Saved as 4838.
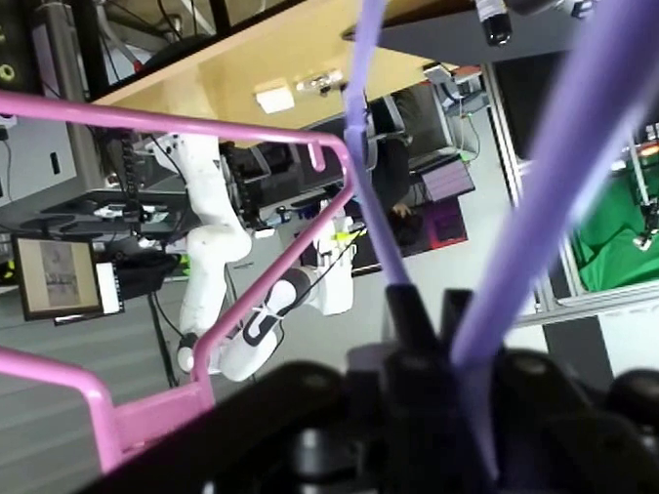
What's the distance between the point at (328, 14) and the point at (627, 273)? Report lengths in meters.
2.26 meters.
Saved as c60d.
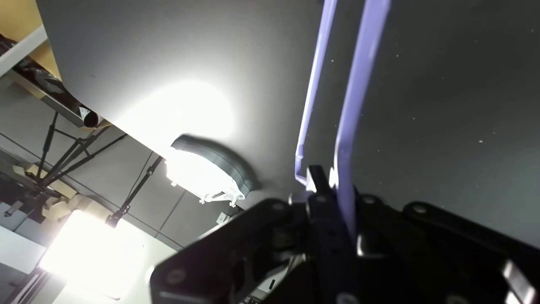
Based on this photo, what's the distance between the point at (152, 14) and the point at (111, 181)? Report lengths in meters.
2.50 meters.
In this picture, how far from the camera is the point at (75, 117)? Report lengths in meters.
1.79 meters.
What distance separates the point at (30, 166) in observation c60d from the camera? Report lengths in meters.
2.29 meters.
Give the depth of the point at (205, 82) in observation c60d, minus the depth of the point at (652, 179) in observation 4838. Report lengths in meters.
-2.74 meters.
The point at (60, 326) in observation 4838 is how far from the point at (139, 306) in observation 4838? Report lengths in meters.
0.63 meters.
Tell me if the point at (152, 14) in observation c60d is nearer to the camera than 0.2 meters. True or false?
False.
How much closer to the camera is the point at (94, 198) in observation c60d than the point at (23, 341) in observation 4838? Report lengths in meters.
1.01 meters.
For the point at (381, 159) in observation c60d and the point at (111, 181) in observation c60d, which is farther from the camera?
The point at (111, 181) in observation c60d.
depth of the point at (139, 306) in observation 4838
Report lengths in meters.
4.24 meters.
